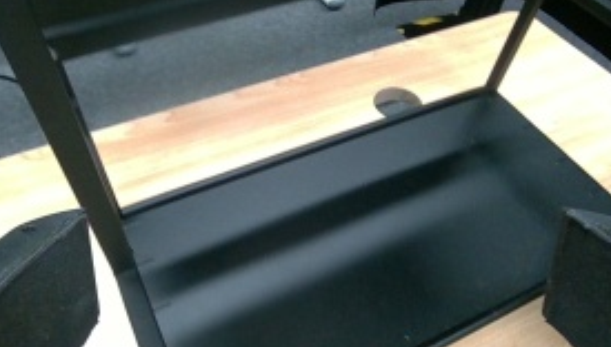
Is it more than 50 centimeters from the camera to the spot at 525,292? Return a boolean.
False
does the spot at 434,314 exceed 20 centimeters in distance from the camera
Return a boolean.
True
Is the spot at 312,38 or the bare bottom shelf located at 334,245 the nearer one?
The bare bottom shelf located at 334,245.
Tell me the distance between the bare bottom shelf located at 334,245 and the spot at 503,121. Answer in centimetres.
22.0 centimeters.
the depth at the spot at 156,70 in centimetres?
158.4 centimeters.
